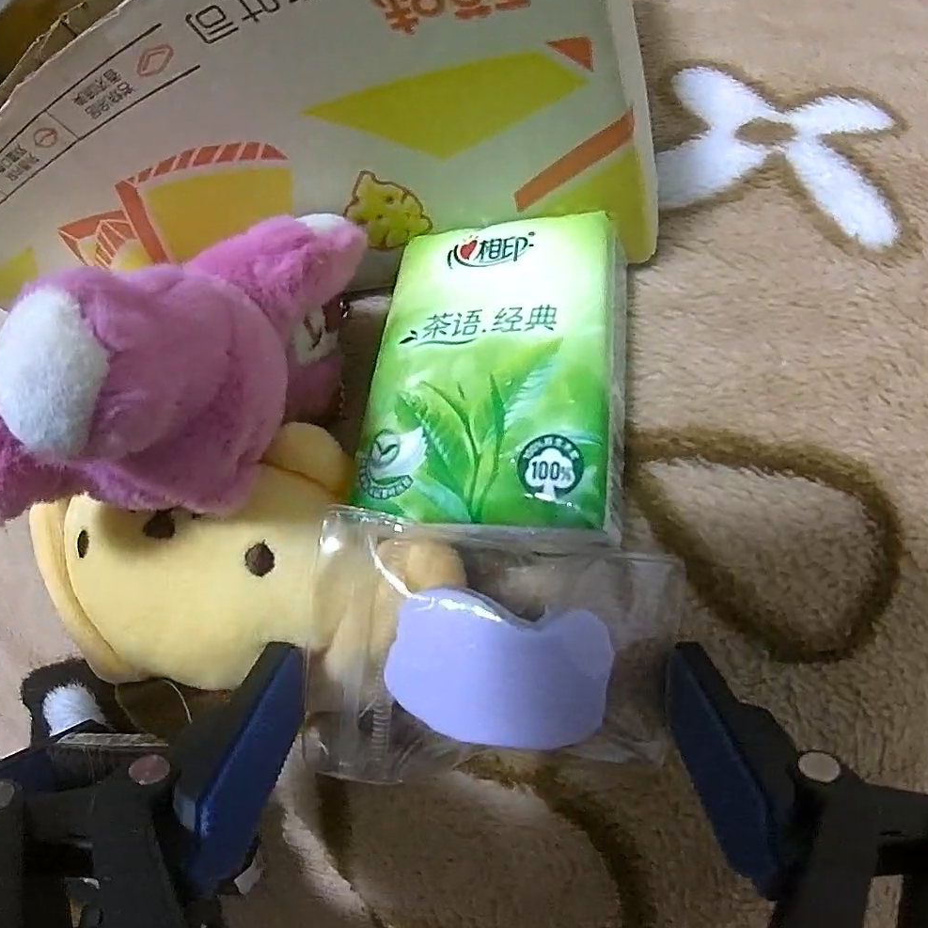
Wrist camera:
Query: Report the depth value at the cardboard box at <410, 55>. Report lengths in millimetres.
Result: It's roughly 79 mm from the lens.
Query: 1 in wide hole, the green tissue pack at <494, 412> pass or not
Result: No.
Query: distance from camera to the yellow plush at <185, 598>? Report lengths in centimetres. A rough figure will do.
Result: Maybe 11 cm.
